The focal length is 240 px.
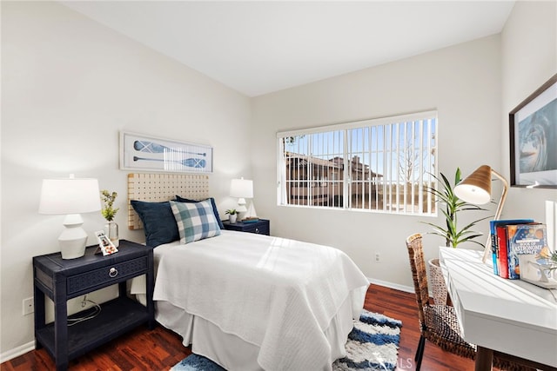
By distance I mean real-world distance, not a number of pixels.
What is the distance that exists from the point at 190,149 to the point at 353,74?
235cm

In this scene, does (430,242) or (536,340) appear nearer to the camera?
(536,340)

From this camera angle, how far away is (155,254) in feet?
7.18

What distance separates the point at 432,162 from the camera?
2734 millimetres

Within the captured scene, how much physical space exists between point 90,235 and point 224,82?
8.49 ft

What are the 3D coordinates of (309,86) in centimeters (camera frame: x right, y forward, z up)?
(45, 353, 146)

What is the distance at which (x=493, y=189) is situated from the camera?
2371 mm

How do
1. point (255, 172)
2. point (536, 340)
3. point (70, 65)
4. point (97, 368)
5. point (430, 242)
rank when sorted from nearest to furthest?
point (536, 340)
point (97, 368)
point (70, 65)
point (430, 242)
point (255, 172)

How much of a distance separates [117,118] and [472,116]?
360 centimetres

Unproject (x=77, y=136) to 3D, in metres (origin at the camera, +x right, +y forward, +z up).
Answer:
(-1.76, 2.10, 0.43)

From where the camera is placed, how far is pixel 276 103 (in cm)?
387

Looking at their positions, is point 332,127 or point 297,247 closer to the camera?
point 297,247

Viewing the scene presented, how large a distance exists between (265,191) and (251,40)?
2.20m

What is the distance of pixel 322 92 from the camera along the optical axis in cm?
341

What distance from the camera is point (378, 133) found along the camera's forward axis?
10.1ft

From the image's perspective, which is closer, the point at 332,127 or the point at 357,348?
the point at 357,348

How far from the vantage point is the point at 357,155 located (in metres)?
3.24

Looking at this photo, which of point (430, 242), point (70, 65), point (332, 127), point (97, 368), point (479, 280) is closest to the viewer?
point (479, 280)

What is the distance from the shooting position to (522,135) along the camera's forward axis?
1.75 metres

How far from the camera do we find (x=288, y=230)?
12.3ft

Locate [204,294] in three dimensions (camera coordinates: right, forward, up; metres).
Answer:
(-0.55, 1.78, -0.81)

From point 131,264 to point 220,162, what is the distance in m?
1.91

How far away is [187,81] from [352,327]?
3278 millimetres
